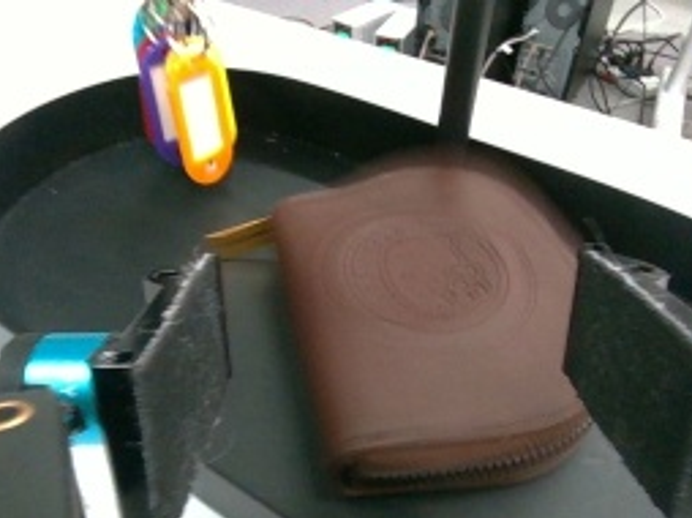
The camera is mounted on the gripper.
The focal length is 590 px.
Sliding a ruler held flat across the picture from its bottom edge upward, which of the brown leather pouch or the orange tag @ column 197, row 88 does the ruler reach first?
The brown leather pouch
To keep a tool well away from the brown leather pouch, on which side of the orange tag @ column 197, row 88 should it wait, right or left in the image?
Left
For an observer opposite the camera and looking at it, does the brown leather pouch appear to the left of the orange tag @ column 197, row 88?
Yes
Which is nearer to bumping into the bottom border of the picture: the brown leather pouch or the orange tag @ column 197, row 88?
The brown leather pouch
